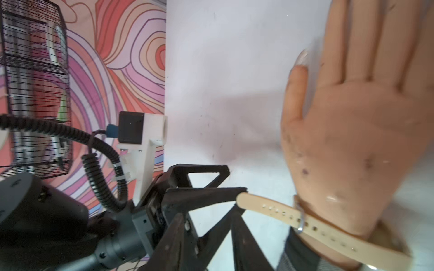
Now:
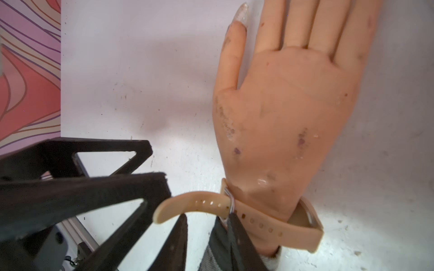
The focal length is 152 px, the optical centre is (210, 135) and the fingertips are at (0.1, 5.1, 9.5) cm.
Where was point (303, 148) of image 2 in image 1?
[371, 171]
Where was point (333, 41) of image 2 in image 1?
[399, 73]
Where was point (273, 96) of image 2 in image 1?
[338, 125]
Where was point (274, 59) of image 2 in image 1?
[337, 93]
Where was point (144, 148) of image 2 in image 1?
[224, 171]
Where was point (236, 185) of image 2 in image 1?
[306, 201]
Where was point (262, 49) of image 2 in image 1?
[324, 84]
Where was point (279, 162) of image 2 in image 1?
[347, 182]
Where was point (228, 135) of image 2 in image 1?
[295, 158]
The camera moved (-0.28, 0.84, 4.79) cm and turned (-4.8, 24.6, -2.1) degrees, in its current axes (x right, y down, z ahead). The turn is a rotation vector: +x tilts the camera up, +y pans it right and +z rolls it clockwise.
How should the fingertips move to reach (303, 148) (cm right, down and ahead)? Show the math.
Match in image 1: (371, 171)
Lens distortion: small
With the camera's turn undone = (371, 171) rotated by (4.8, -24.6, 2.1) degrees = (270, 153)
Disparity in x = 270 − 303 = -33 px
Pixels from centre = 270 − 210 = 60 px
Depth = (focal length × move right − pixels from centre × move ahead) ÷ disparity = (152 × (-0.28) − 60 × 4.79) ÷ (-33) = (-42.56 − 287.4) ÷ (-33) = -329.96 ÷ (-33) = 10.0 cm
Right of the camera = (x − centre x) × depth ÷ focal length = (303 − 210) × 10.0 ÷ 152 = 6.1 cm
Down from the camera = (y − centre y) × depth ÷ focal length = (148 − 135) × 10.0 ÷ 152 = 0.9 cm
From the fingertips = (right, down, depth) − fingertips = (6.1, 0.9, 10.0) − (0.1, 5.1, 9.5) = (6.0, -4.2, 0.5) cm
Between the fingers? no
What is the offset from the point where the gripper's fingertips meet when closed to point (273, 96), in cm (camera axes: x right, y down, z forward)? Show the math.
Match in image 1: (338, 125)
Lens distortion: small
With the camera's turn undone = (338, 125) rotated by (4.8, -24.6, 2.1) degrees = (253, 118)
Disparity in y = 118 − 96 = 22 px
Pixels from centre = 118 − 135 = -17 px
Depth = (focal length × move down − pixels from centre × move ahead) ÷ disparity = (152 × 0.84 − (-17) × 4.79) ÷ 22 = (127.68 − (-81.43)) ÷ 22 = 209.11 ÷ 22 = 9.5 cm
Right of the camera ≈ 4.0 cm
Down from the camera ≈ -2.3 cm
From the fingertips = (right, down, depth) − fingertips = (4.0, -2.3, 9.5) − (0.1, 5.1, 9.5) = (3.9, -7.4, 0.0) cm
Between the fingers? no
